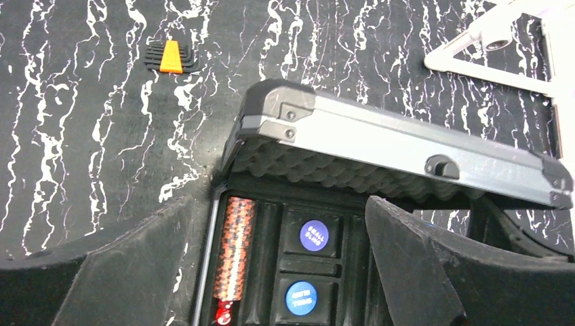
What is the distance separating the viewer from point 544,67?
70.6 centimetres

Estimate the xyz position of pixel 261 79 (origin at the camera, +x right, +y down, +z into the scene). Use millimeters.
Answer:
(-35, -144, 488)

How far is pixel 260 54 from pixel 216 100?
11.3cm

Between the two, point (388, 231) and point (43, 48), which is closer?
point (388, 231)

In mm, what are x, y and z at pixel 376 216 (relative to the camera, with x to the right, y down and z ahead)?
(43, 23, 134)

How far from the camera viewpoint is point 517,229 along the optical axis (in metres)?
0.31

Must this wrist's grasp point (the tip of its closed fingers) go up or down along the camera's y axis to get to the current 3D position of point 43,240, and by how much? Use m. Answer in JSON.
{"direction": "down", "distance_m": 0.077}

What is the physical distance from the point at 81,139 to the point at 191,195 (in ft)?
0.54

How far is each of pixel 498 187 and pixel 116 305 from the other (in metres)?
0.28

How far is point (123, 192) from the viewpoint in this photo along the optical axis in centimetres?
40.3

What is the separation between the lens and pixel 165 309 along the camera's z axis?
117 mm

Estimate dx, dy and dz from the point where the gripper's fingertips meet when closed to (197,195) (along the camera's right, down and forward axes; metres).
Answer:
(-0.122, 0.026, 0.281)

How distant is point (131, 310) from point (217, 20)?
1.595 ft

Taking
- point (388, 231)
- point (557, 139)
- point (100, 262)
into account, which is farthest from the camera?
point (557, 139)

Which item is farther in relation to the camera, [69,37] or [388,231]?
[69,37]

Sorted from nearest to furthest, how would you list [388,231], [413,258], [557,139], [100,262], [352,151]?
[100,262], [413,258], [388,231], [352,151], [557,139]

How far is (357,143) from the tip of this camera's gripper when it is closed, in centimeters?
8.4

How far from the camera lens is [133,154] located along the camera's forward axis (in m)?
0.41

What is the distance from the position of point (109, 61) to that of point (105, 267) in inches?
17.31

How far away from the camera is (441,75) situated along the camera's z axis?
606 mm

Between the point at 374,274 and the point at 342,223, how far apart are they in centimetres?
8.7

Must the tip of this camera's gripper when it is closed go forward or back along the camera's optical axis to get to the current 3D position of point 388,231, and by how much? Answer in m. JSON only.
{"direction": "back", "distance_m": 0.030}

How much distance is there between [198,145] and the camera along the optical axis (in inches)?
17.38

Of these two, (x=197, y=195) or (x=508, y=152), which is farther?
(x=197, y=195)

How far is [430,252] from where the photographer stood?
0.281ft

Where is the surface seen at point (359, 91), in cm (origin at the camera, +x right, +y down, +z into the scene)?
(14.3, -13.7, 54.0)

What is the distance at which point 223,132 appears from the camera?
456 millimetres
